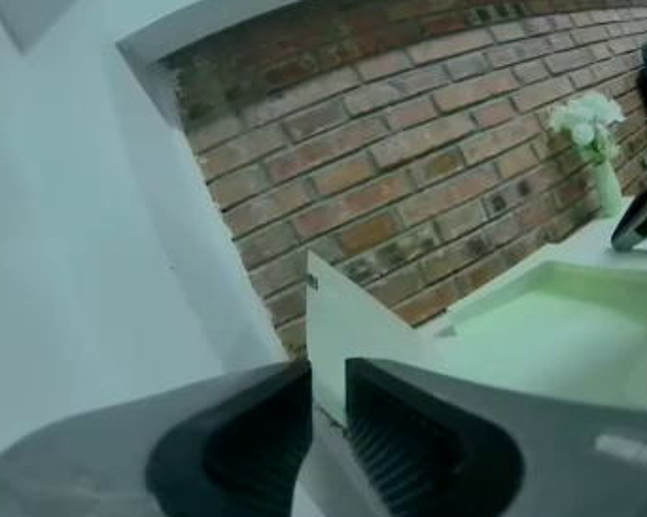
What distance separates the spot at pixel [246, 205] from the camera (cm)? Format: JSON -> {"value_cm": 48.9}
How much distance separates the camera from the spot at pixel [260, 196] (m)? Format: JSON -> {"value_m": 0.489}
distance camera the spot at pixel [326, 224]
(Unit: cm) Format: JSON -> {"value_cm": 50.2}
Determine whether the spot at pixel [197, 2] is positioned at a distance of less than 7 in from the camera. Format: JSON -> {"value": false}
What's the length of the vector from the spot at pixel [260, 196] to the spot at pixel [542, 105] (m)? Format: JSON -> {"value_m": 0.662}
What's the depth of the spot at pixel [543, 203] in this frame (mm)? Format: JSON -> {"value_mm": 529}
